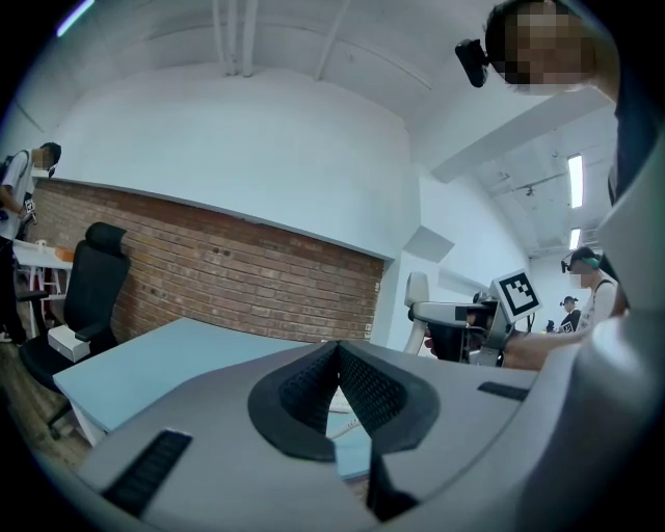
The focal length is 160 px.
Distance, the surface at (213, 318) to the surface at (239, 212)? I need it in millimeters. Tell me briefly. Straight line: 640 millimetres.
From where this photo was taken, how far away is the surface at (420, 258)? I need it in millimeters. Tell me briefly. The surface at (420, 258) sits about 1070 millimetres away.
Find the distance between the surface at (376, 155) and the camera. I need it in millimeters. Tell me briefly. Depth: 1106 millimetres.
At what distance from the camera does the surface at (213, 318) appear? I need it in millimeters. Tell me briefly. I'd estimate 772 millimetres.
